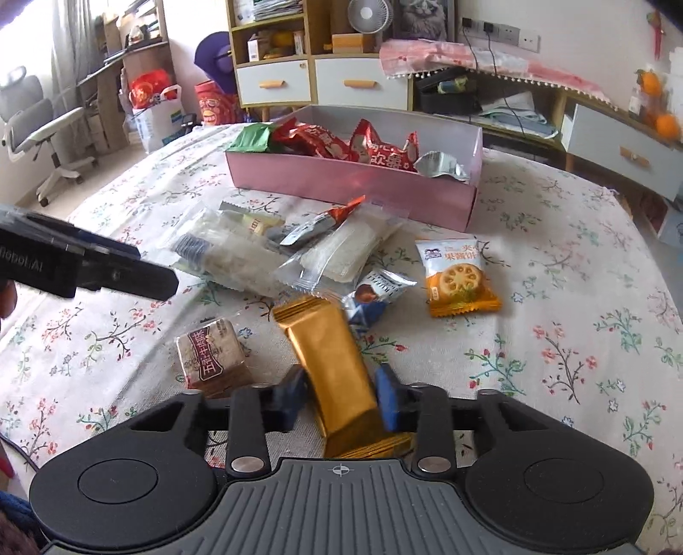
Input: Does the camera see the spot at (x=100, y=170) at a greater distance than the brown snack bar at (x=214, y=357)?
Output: Yes.
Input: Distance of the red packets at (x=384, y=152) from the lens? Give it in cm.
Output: 25.2 cm.
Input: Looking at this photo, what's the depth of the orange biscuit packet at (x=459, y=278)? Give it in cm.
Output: 19.5 cm.
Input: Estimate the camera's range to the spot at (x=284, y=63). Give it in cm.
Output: 97.8 cm.
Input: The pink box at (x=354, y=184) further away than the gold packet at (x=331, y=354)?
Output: Yes.
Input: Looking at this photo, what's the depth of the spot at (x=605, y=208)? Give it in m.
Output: 0.285 m.
